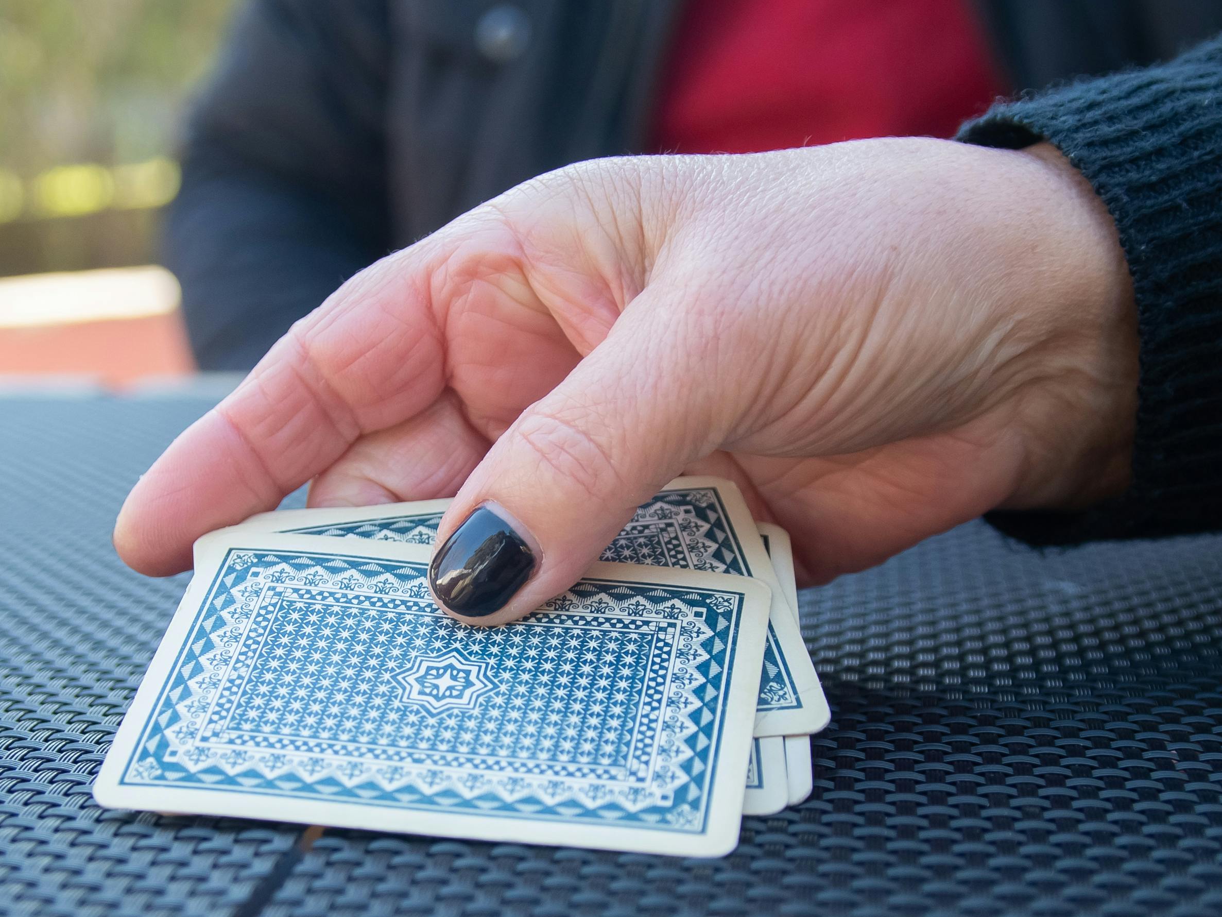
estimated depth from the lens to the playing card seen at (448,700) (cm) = 29.6
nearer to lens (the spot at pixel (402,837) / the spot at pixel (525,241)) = spot at pixel (402,837)
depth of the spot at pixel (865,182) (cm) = 31.7
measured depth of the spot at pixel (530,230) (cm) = 33.0
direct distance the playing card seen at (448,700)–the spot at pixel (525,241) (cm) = 8.4
